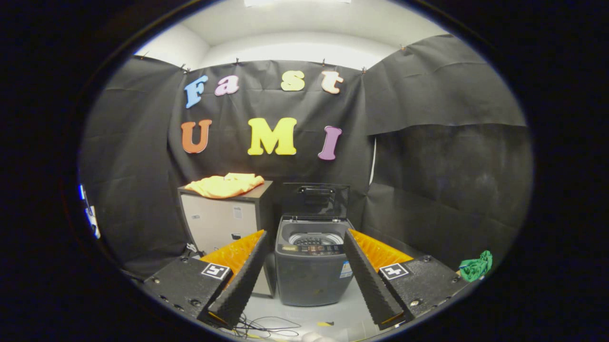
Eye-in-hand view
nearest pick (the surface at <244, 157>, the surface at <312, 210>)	The surface at <312, 210>.
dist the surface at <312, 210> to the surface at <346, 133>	722mm.
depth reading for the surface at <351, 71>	1013mm.
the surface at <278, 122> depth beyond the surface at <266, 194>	393mm.
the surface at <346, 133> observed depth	1123mm.
